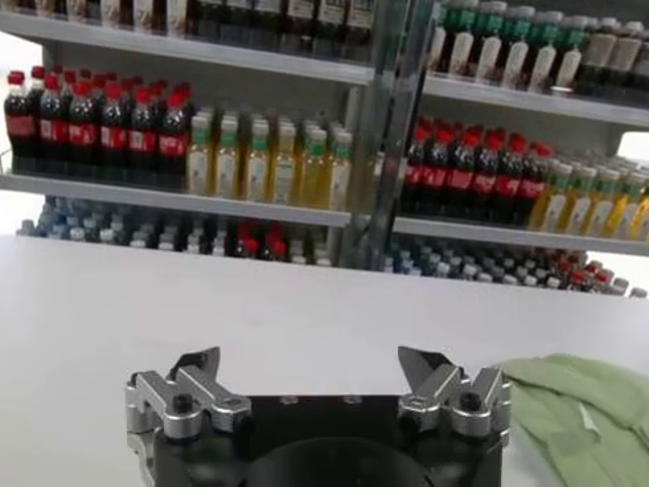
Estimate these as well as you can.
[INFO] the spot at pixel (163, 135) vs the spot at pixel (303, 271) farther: spot at pixel (163, 135)
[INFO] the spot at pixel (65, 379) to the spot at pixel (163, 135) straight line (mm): 823
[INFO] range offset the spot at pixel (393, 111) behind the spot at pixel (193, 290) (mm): 499
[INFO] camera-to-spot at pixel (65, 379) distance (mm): 336
